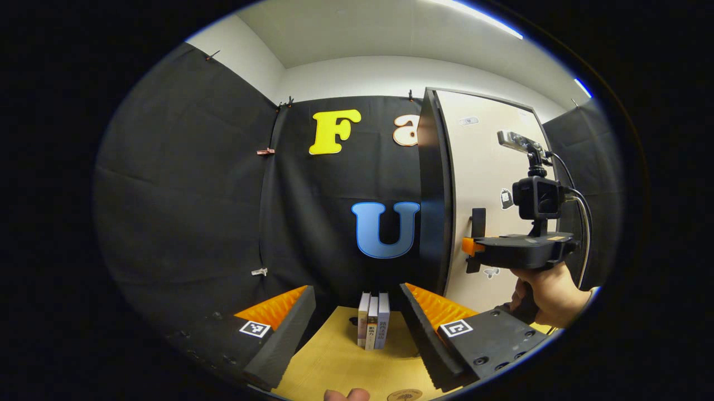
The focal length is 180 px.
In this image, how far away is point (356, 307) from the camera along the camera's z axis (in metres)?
0.840

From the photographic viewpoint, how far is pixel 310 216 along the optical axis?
0.889 meters

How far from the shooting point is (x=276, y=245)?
0.885m

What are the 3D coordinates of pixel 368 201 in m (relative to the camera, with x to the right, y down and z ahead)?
(0.062, -0.004, 0.855)

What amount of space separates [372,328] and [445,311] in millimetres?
498

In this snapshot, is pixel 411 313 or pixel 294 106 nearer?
pixel 411 313

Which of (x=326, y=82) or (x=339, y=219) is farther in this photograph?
(x=326, y=82)

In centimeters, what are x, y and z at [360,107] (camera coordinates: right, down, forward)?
(2.7, -63.3, 91.2)

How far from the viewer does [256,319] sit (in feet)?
0.251

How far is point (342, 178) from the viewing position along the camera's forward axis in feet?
2.887

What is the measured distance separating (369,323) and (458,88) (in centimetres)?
157.9

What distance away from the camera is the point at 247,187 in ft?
2.561

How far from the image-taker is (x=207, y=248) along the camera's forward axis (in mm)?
515

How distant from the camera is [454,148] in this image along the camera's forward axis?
34.8 cm

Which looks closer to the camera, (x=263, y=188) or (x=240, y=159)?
(x=240, y=159)

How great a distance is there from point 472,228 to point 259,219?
946 millimetres

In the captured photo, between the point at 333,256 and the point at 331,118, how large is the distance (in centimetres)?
86.3
